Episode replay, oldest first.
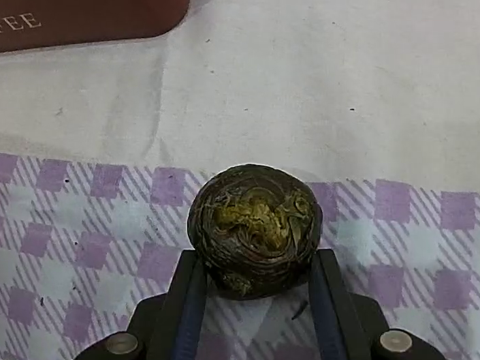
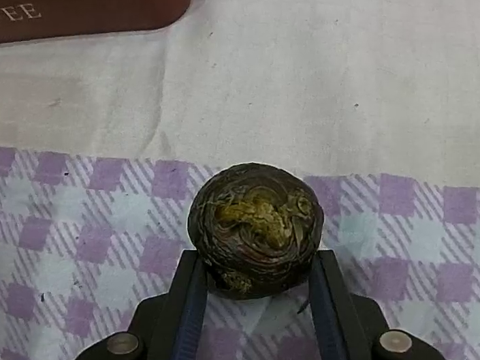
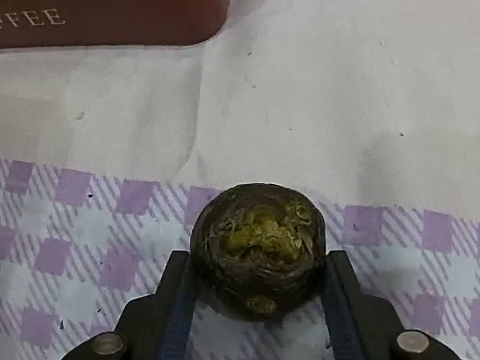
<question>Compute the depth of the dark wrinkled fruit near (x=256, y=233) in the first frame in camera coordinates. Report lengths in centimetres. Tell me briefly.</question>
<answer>Depth: 11.0 centimeters.</answer>
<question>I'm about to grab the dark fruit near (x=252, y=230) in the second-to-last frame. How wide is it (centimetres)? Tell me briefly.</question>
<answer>Something like 3.5 centimeters.</answer>
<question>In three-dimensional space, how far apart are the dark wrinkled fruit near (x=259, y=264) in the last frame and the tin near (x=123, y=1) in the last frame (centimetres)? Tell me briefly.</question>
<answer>Approximately 10.1 centimeters.</answer>
